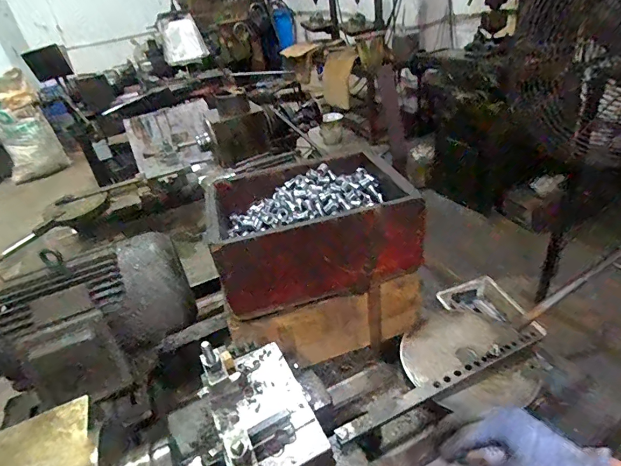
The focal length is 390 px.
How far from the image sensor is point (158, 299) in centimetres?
66.7

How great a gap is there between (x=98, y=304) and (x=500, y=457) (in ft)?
1.936

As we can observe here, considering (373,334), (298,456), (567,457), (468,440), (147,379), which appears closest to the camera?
(567,457)

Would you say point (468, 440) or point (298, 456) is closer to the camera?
point (468, 440)

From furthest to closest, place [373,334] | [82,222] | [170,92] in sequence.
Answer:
[170,92], [82,222], [373,334]

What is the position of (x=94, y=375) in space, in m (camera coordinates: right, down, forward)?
(-0.323, 0.213, 0.589)

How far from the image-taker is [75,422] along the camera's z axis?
402mm

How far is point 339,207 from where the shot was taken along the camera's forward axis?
719mm

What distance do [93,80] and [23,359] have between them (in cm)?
240.6

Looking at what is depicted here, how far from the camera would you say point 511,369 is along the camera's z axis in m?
0.557

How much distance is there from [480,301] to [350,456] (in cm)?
47.8

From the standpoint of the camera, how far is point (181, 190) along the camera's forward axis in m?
1.214

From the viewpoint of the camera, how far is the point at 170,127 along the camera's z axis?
2.738 m

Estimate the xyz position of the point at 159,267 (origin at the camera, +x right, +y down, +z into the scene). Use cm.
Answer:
(-25.7, 5.8, 67.1)

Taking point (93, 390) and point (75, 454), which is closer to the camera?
point (75, 454)

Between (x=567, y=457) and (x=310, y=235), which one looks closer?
(x=567, y=457)

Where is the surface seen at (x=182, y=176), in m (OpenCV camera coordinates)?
(-0.391, -0.173, 1.202)

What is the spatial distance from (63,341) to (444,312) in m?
0.587

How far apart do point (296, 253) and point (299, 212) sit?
9.5 centimetres

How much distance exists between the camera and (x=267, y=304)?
66.2 centimetres

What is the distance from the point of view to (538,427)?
0.375 meters

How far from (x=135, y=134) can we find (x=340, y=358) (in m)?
2.404

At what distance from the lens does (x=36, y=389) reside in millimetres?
577
